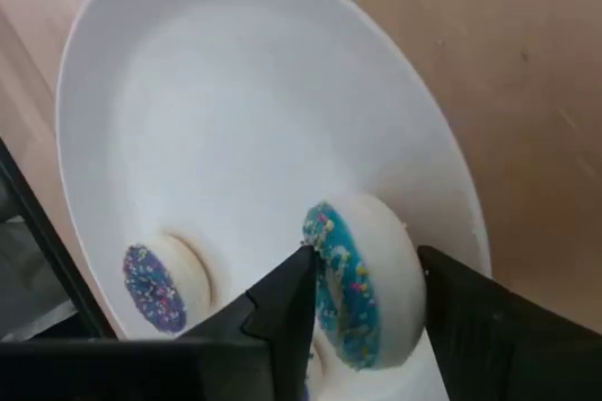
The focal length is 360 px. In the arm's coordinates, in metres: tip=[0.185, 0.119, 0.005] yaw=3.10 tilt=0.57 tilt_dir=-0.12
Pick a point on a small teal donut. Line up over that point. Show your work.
Small teal donut: at (346, 309)
Where the gripper would land: (374, 261)
Error right in the picture ≈ 0.003 m
Error up in the picture ≈ -0.003 m
Picture right, in the arm's axes = (cos(yaw), sin(yaw)) = (cos(3.10), sin(3.10)) = (-0.999, 0.042)
Picture up, in the arm's axes = (-sin(yaw), cos(yaw)) = (-0.042, -0.999)
Move = error right × picture right + error up × picture up = 0.003 × (-0.999, 0.042) + (-0.003) × (-0.042, -0.999) = (-0.003, 0.003) m
Goal = tip + move = (0.185, 0.119) + (-0.003, 0.003) = (0.182, 0.122) m
Length of the move = √((-0.003)² + 0.003²) = 0.004 m
Lined up already (within 0.02 m)? 0.004 < 0.02, so yes
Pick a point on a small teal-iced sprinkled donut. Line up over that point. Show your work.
Small teal-iced sprinkled donut: at (371, 286)
Where the gripper would land: (374, 261)
Error right in the picture ≈ 0.010 m
Error up in the picture ≈ 0.006 m (measured in the arm's xy plane; from this camera angle, the point appears below the landing spot)
Picture right, in the arm's axes = (cos(yaw), sin(yaw)) = (cos(3.10), sin(3.10)) = (-0.999, 0.042)
Picture up, in the arm's axes = (-sin(yaw), cos(yaw)) = (-0.042, -0.999)
Move = error right × picture right + error up × picture up = 0.010 × (-0.999, 0.042) + 0.006 × (-0.042, -0.999) = (-0.010, -0.006) m
Goal = tip + move = (0.185, 0.119) + (-0.010, -0.006) = (0.175, 0.113) m
Length of the move = √((-0.010)² + (-0.006)²) = 0.012 m
Lined up already (within 0.02 m)? 0.012 < 0.02, so yes
